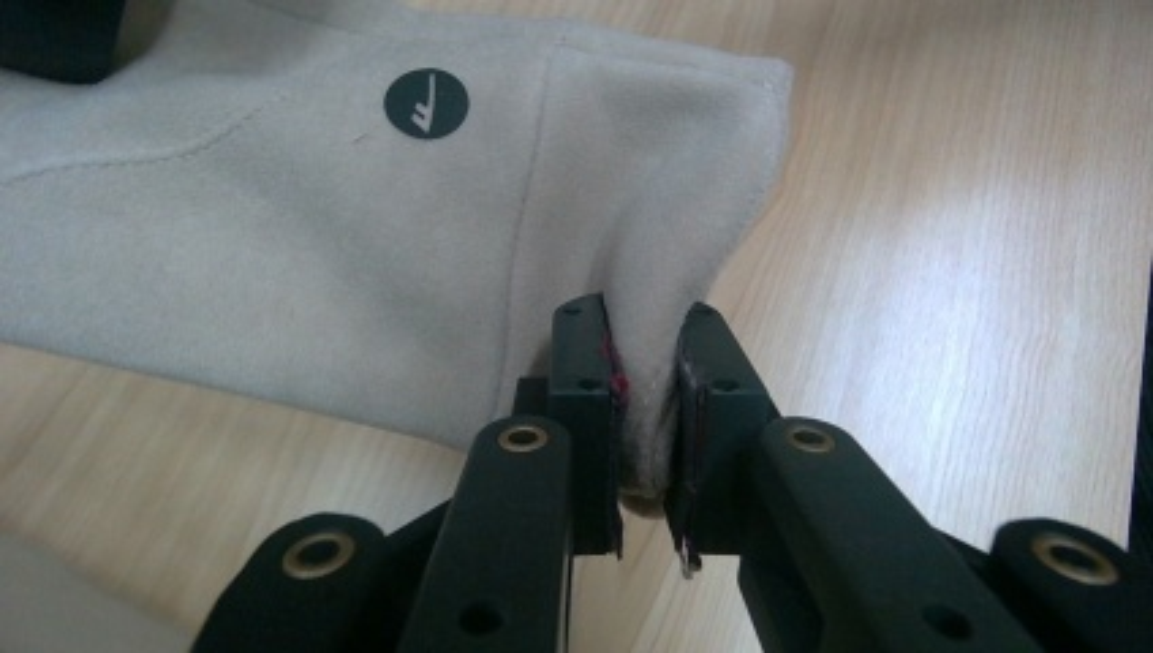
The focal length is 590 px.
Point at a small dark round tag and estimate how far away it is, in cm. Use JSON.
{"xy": [425, 99], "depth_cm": 18.8}
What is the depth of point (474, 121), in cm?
18.3
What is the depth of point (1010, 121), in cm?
20.7
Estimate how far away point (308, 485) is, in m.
0.20
